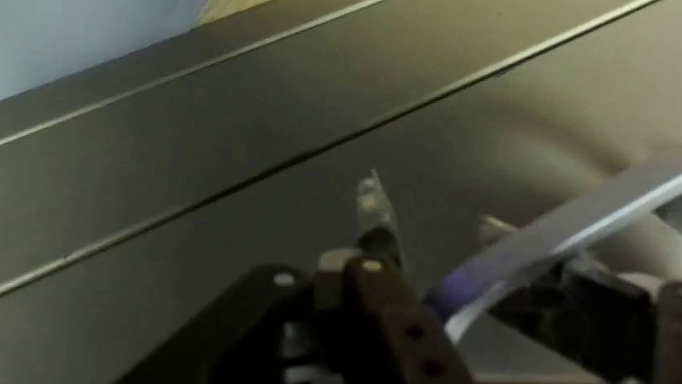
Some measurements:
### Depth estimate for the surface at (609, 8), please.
272 mm, roughly.

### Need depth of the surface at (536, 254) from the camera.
Around 133 mm.

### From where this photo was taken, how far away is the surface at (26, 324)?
It's roughly 178 mm from the lens.

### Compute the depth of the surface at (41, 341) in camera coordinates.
Approximately 173 mm.

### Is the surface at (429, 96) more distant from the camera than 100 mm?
Yes.

